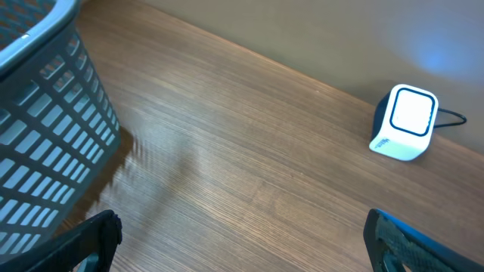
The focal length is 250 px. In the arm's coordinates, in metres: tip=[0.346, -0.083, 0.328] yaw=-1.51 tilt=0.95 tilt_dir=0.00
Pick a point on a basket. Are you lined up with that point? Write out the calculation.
Basket: at (59, 125)
Spot straight below the gripper: (223, 256)
Error right in the image ~ -0.206 m
Error up in the image ~ 0.133 m
Image right, in the arm's axes = (cos(yaw), sin(yaw)) = (cos(-1.51), sin(-1.51)) = (0.061, -0.998)
Image up, in the arm's axes = (-sin(yaw), cos(yaw)) = (0.998, 0.061)
Move = error right * image right + error up * image up = -0.206 * (0.061, -0.998) + 0.133 * (0.998, 0.061) = (0.120, 0.214) m
New position = tip + move = (0.346, -0.083) + (0.120, 0.214) = (0.466, 0.131) m
Distance to move = sqrt(0.120**2 + 0.214**2) = 0.245 m
Lined up (within 0.02 m)? 0.245 >= 0.02, so no
